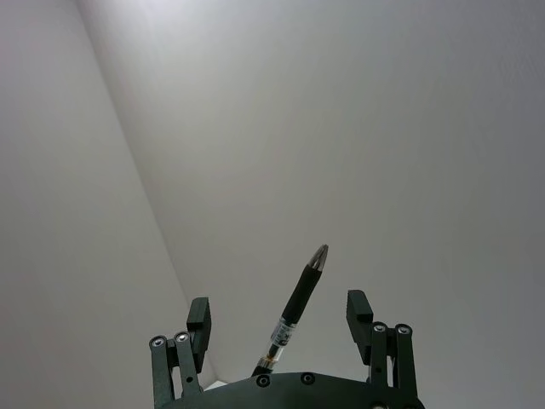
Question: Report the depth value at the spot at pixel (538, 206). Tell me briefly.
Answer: The spot at pixel (538, 206) sits about 32.7 cm away.

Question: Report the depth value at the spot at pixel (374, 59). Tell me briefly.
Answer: The spot at pixel (374, 59) sits about 39.7 cm away.

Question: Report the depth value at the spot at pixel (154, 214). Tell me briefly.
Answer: The spot at pixel (154, 214) sits about 93.4 cm away.

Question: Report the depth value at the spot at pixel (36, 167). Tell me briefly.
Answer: The spot at pixel (36, 167) sits about 79.0 cm away.

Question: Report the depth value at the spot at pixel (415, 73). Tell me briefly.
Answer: The spot at pixel (415, 73) sits about 37.0 cm away.

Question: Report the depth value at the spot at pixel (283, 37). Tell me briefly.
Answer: The spot at pixel (283, 37) sits about 47.5 cm away.

